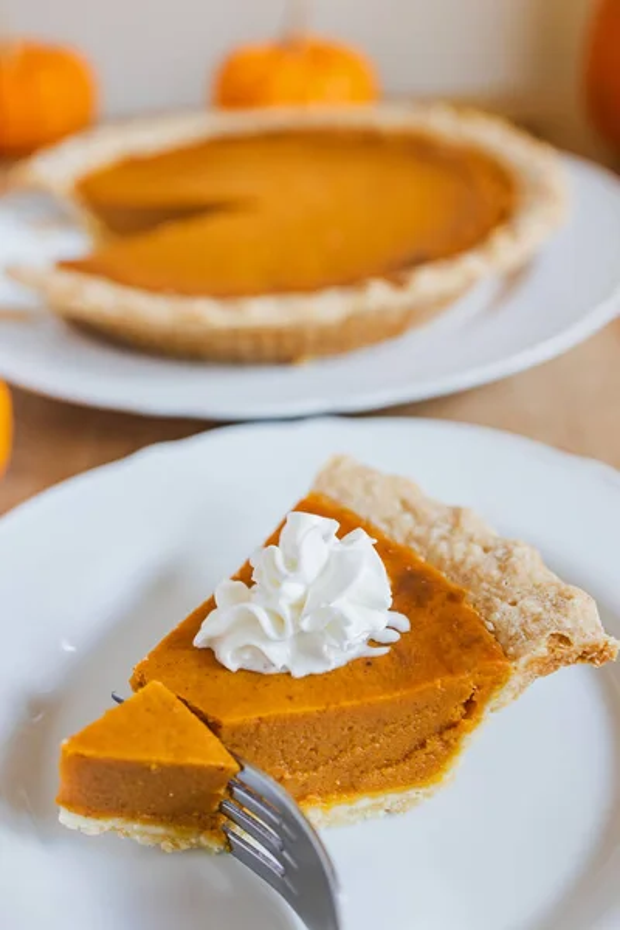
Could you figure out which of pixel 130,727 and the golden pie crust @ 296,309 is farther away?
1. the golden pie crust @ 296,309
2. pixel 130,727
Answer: 1
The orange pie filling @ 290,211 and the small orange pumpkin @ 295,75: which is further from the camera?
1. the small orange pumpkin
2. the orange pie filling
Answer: 1
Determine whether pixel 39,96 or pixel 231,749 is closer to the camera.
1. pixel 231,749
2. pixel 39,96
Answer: 1
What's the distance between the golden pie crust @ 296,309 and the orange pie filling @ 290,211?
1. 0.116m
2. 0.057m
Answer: 1
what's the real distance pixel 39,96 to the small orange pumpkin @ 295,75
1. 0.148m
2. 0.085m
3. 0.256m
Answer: 1
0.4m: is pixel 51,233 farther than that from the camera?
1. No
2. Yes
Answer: 2
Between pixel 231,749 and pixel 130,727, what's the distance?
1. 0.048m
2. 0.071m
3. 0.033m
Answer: 3
